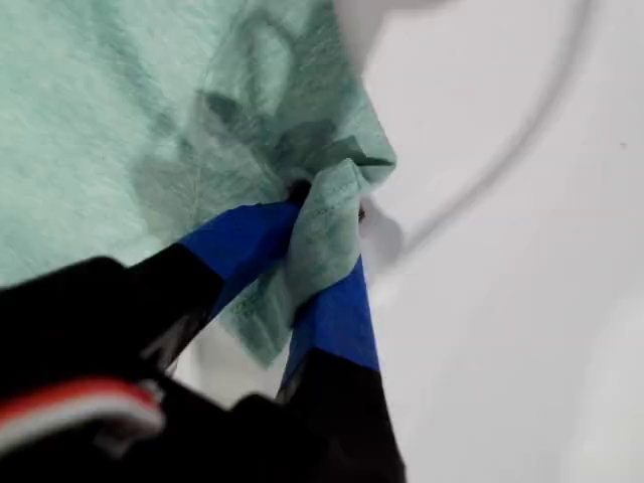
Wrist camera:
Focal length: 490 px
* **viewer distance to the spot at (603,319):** 179 millimetres
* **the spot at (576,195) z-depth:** 160 millimetres
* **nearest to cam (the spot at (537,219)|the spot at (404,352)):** the spot at (537,219)
